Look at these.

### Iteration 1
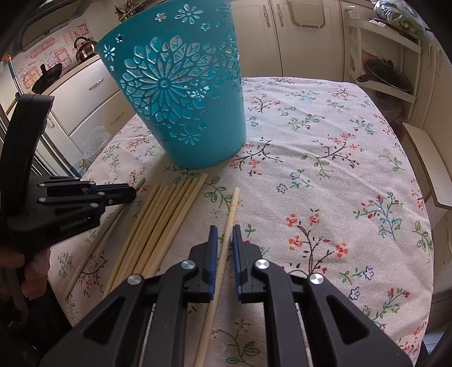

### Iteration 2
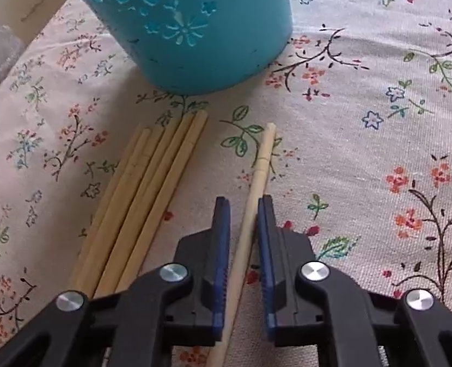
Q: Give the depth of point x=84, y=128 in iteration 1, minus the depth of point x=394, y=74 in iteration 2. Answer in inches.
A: 26.5 inches.
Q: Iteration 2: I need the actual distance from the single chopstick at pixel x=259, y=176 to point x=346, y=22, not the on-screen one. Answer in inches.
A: ~4.2 inches.
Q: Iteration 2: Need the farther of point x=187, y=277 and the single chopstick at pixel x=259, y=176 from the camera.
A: The single chopstick at pixel x=259, y=176.
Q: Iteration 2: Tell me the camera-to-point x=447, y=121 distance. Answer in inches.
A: ~4.7 inches.
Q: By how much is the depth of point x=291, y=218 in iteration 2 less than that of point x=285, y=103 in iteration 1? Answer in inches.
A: 3.9 inches.
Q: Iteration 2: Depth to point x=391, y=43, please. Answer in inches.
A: ~5.9 inches.
